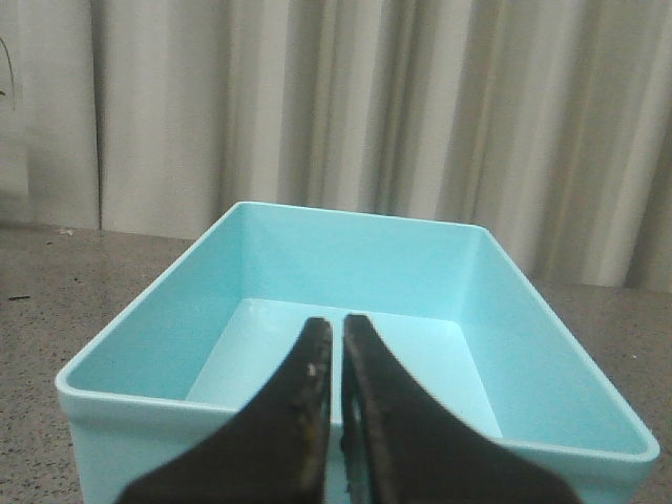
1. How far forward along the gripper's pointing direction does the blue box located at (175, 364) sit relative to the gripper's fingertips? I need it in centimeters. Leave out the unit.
19
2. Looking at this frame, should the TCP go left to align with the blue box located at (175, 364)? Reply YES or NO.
YES
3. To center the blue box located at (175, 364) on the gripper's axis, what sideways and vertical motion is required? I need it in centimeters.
left by 10, down by 13
